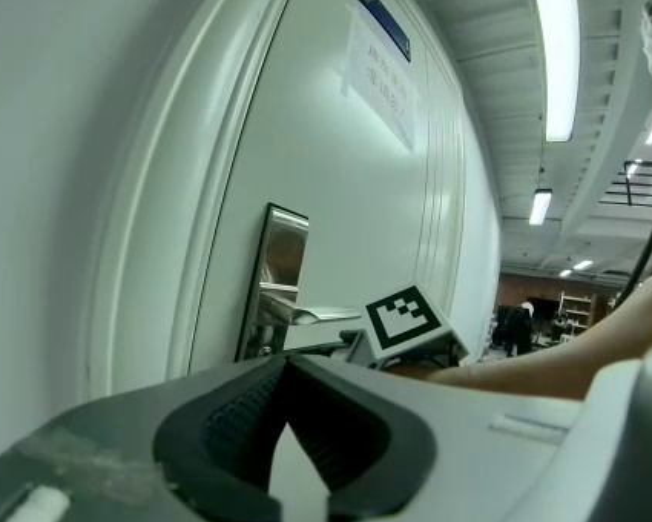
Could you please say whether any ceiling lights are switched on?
Yes, there are ceiling lights switched on.
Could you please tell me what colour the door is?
The door is white.
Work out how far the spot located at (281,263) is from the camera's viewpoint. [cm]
29.4 cm
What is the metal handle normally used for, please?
Opening and closing the door.
